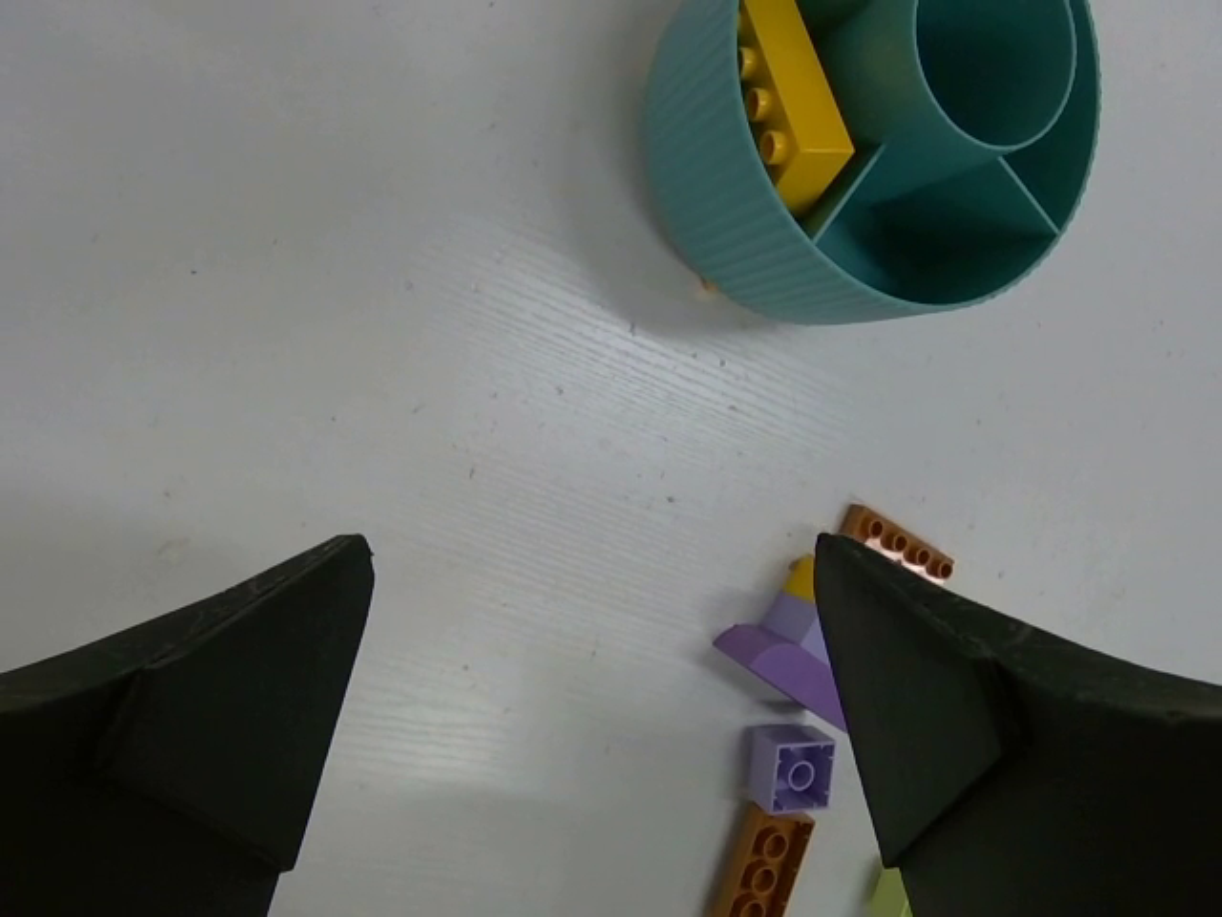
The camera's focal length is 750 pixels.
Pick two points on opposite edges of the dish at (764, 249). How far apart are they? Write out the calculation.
True span ≈ 16.0 cm
Opposite edges: (646, 162), (1093, 162)
Span in the image = 1093 - 646 = 447 px
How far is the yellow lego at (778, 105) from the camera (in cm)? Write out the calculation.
True span ≈ 2.7 cm
Opposite edges: (748, 117), (830, 85)
Span in the image = sqrt((830 - 748)^2 + (117 - 85)^2) = 88 px
Depth = focal length * true span / span in the image = 750 * 2.7 / 88 = 23.0 cm
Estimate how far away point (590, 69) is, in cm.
29.3
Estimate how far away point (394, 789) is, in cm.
28.6
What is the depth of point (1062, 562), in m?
0.405
